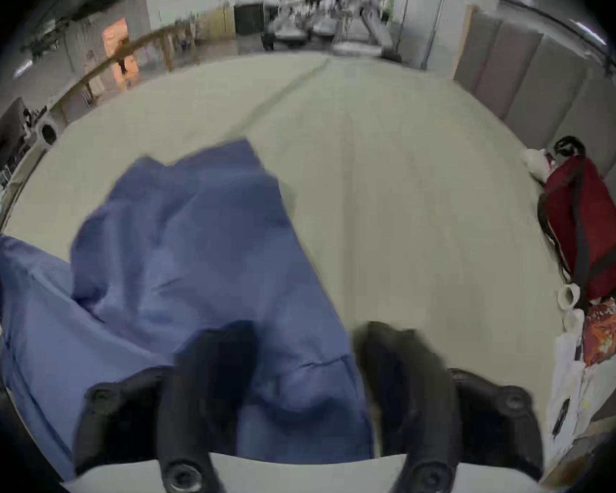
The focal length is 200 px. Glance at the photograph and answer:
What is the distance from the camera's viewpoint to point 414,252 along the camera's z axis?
123 millimetres

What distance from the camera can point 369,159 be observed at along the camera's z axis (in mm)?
162

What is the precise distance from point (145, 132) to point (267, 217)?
270 mm

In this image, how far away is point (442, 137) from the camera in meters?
0.191

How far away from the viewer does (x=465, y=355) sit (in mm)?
91

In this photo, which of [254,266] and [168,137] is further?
[168,137]

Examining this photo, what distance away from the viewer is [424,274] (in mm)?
116

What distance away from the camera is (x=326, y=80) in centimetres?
26.1

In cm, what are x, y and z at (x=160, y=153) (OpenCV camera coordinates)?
(-16.7, -10.3, 17.3)

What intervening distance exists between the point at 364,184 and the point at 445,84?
0.527 meters

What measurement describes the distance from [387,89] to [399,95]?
0.99 inches

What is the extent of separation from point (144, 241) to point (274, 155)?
124 mm

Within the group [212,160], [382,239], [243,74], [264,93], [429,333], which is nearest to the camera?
[429,333]

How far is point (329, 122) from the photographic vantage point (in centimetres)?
19.0

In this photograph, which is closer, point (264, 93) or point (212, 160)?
point (212, 160)

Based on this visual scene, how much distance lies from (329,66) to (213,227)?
1.394ft

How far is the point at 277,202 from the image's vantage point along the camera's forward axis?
13.4 cm

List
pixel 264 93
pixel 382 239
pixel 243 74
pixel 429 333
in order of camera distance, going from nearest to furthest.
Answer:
pixel 429 333
pixel 382 239
pixel 264 93
pixel 243 74

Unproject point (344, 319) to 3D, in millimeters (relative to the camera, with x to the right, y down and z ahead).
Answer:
(20, 40, 106)

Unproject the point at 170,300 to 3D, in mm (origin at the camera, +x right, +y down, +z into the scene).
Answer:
(-80, 32, 98)

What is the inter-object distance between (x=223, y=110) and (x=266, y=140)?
11.2cm

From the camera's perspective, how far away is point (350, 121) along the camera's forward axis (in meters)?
0.192

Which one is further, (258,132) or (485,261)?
(258,132)
